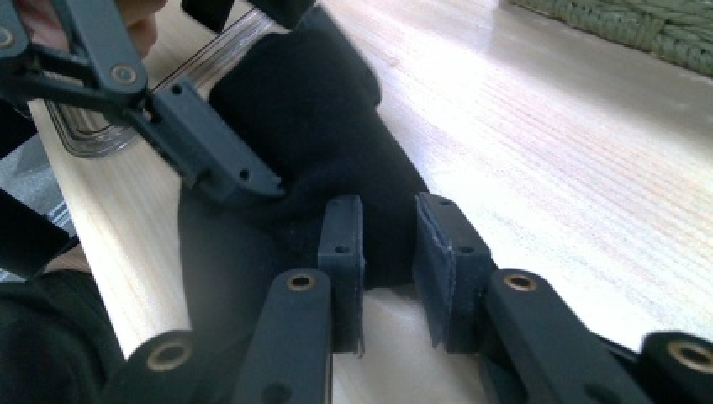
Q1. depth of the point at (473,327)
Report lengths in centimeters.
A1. 7.3 centimetres

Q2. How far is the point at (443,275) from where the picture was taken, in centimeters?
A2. 7.4 centimetres

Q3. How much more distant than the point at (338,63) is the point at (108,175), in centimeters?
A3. 7.2 centimetres

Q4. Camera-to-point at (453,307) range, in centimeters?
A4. 7.1 centimetres

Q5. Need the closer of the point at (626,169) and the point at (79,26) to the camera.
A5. The point at (79,26)

